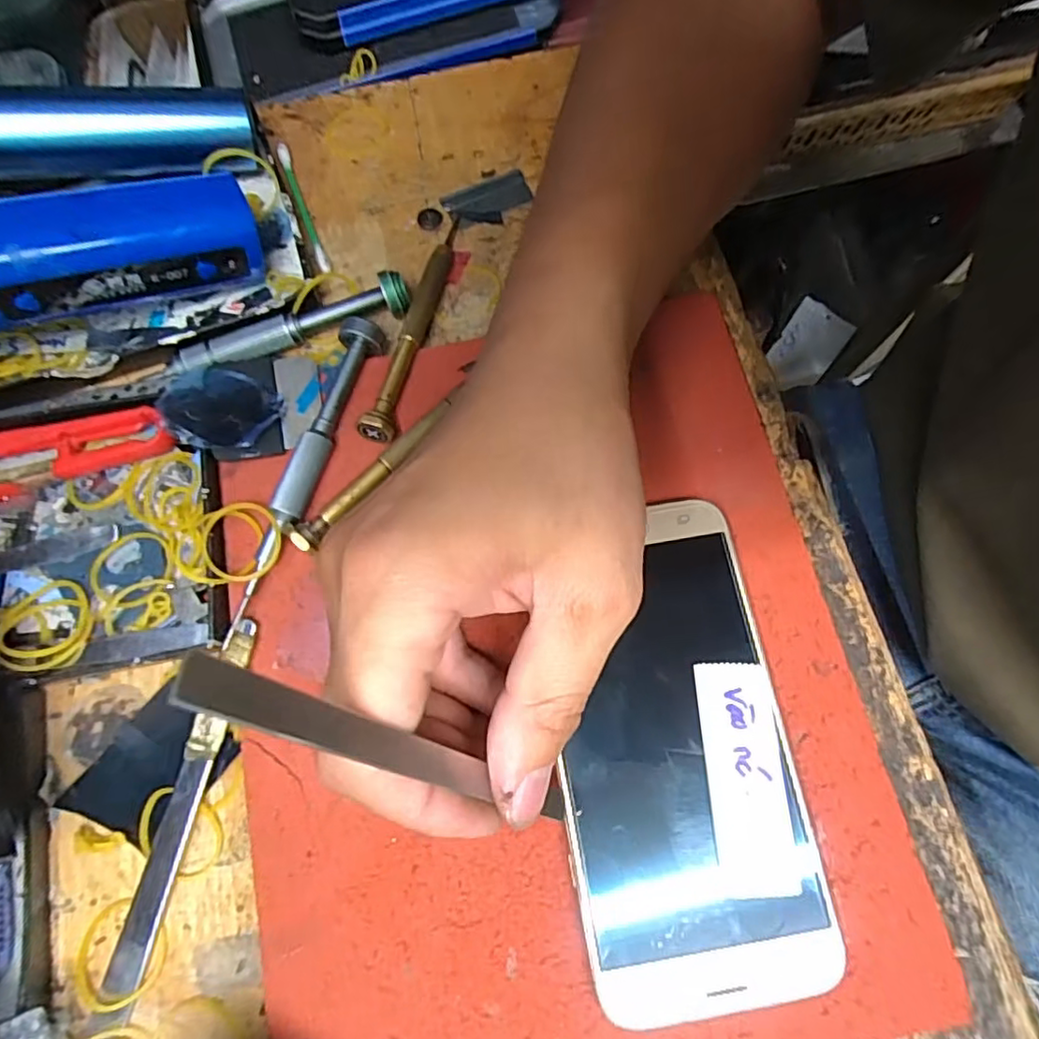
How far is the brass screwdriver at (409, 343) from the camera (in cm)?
24.4
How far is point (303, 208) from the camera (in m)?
0.26
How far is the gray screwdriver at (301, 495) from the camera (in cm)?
22.2
